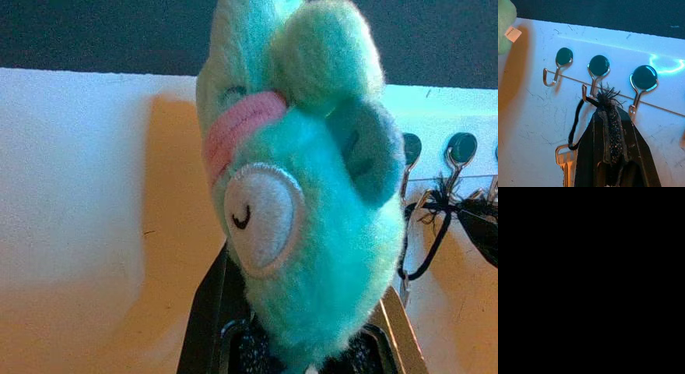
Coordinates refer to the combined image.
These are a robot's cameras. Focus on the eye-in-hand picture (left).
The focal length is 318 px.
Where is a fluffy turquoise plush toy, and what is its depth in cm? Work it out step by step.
Location: (302, 179)
Edge pixels: (212, 197), (404, 155)
Size in pixels = √((404 - 212)² + (197 - 155)²) = 197 px
Real size ≈ 3.8 cm
Depth = focal length × real size / size in pixels = 318 × 3.8 / 197 = 6.1 cm
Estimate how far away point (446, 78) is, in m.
0.181
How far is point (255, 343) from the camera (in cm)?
6.1
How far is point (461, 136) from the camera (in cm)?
18.6
